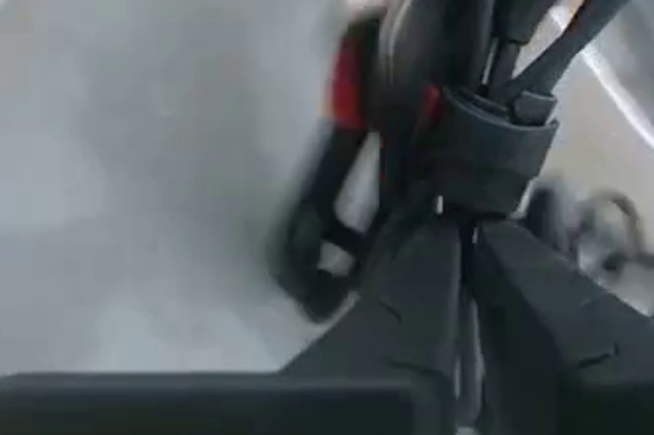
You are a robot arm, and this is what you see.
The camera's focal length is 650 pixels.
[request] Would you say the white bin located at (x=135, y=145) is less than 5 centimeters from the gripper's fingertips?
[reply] No
